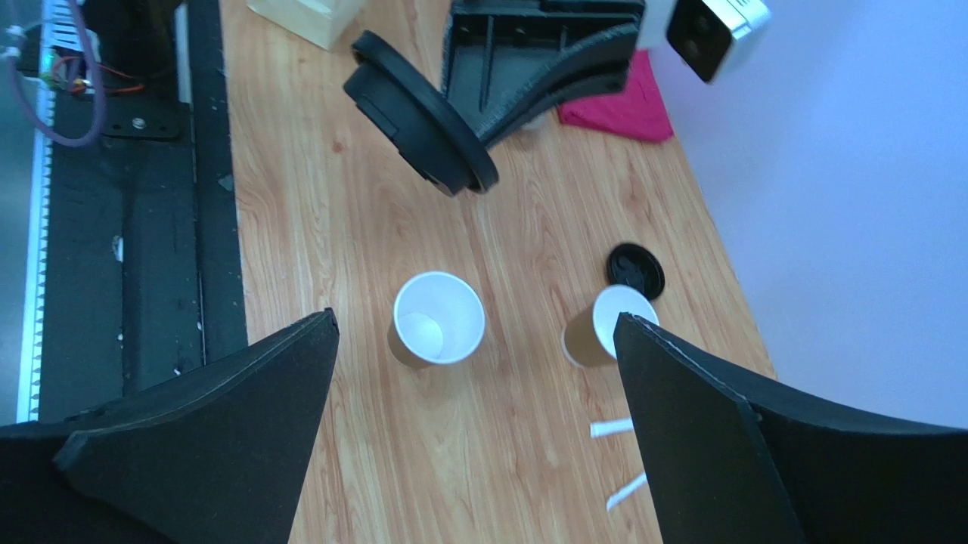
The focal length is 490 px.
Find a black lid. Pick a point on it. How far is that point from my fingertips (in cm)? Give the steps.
Where the fingertips would meet: pixel (475, 326), depth ~ 14.9 cm
Black lid: pixel (633, 269), depth ~ 68.6 cm
Forward = object depth - fingertip depth = 68.6 - 14.9 = 53.7 cm
Right of the fingertips ~ 21.9 cm
Down from the fingertips ~ -1.8 cm
Distance = sqrt(forward**2 + right**2 + down**2) = sqrt(53.7**2 + 21.9**2 + (-1.8)**2) = 58.0 cm
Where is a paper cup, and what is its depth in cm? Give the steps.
Location: (590, 331)
Edge pixels: (569, 361), (642, 295)
Size in the image = sqrt((642 - 569)**2 + (361 - 295)**2) = 98 px
Real size ~ 11.5 cm
Distance = focal length * real size / size in the image = 490 * 11.5 / 98 = 57.5 cm
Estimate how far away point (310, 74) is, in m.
0.61
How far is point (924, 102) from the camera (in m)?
0.55
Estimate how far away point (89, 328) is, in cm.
41.9
